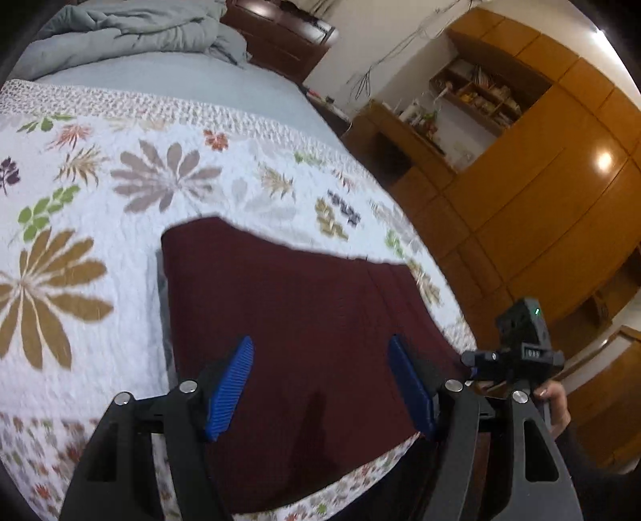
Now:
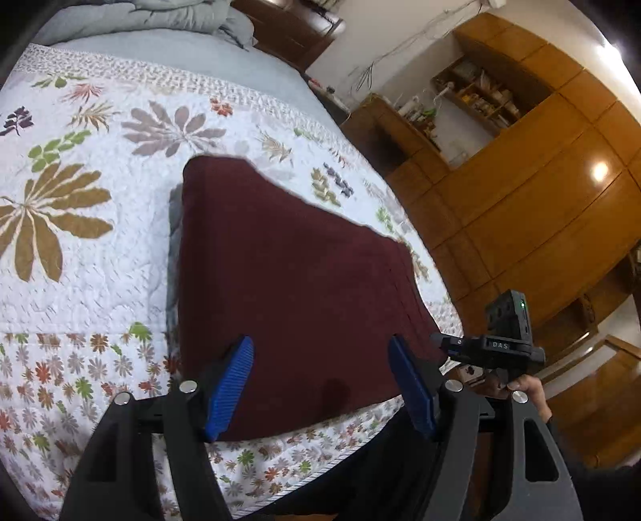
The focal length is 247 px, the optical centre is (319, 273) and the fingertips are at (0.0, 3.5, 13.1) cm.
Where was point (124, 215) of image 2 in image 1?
[123, 290]
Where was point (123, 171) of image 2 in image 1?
[116, 235]
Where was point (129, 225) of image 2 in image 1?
[129, 302]
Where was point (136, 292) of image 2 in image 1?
[147, 376]
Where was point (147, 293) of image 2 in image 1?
[158, 376]
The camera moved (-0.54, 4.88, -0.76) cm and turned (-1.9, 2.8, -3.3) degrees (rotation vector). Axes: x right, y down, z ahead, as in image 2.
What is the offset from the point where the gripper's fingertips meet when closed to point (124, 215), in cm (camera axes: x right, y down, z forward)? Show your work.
Match in image 1: (123, 290)
Lens distortion: too large to triangulate
Depth by eye ≈ 15.6 cm
Right of the camera ≈ -16.4 cm
Down from the camera ≈ -4.8 cm
From the fingertips = (right, down, depth) − fingertips = (-16.4, -4.8, 15.6) − (0.0, 3.5, 13.1) = (-16.4, -8.3, 2.5) cm
Between the fingers? no
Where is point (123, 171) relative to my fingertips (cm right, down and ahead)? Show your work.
Match in image 1: (116, 235)
Lens distortion: too large to triangulate
Depth by eye ≈ 17.4 cm
Right of the camera ≈ -19.7 cm
Down from the camera ≈ -10.3 cm
From the fingertips = (right, down, depth) − fingertips = (-19.7, -10.3, 17.4) − (0.0, 3.5, 13.1) = (-19.7, -13.8, 4.3) cm
Between the fingers? no
